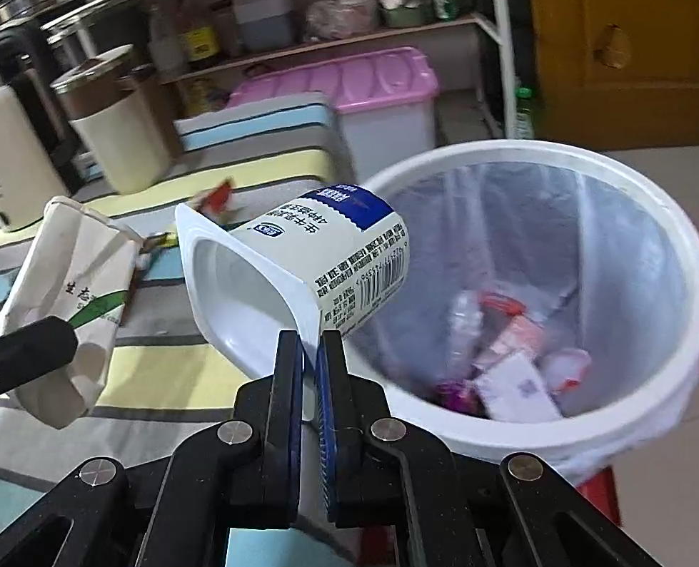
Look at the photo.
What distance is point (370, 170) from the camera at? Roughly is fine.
40 inches
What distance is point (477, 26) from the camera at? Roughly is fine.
45 inches
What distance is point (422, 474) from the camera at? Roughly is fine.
3 inches
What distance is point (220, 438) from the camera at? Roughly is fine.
3 inches
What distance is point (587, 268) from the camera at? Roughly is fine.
12 inches
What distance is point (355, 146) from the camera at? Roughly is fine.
38 inches
